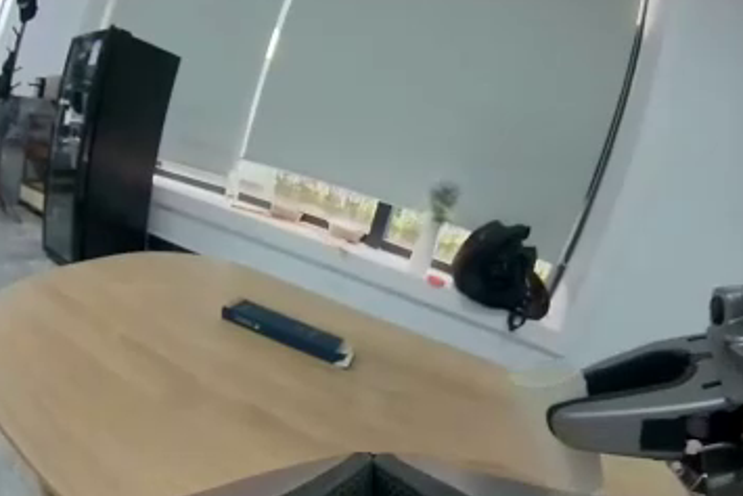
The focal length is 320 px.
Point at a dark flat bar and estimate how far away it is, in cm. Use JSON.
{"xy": [285, 331], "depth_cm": 39.6}
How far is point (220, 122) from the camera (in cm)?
154.7
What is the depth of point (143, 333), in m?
0.32
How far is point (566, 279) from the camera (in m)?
1.30
